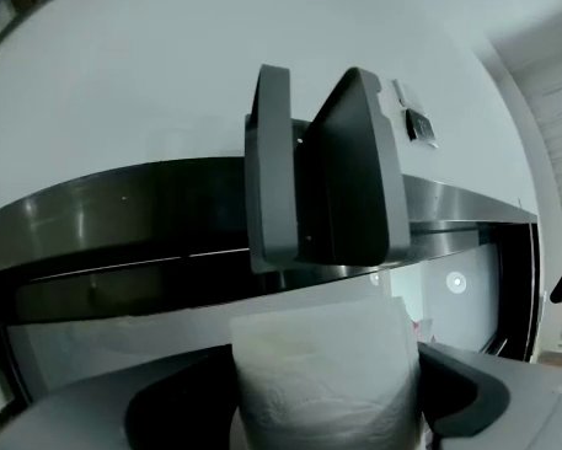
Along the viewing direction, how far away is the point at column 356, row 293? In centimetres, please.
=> 44.1 centimetres
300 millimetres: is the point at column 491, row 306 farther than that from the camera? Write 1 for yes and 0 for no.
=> 1
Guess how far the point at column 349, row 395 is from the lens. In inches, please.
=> 2.0 inches
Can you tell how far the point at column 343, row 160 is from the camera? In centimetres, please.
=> 15.2 centimetres
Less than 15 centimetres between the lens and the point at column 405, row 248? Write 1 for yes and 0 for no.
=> 1
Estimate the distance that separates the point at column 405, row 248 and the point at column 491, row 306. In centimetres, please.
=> 145.7 centimetres
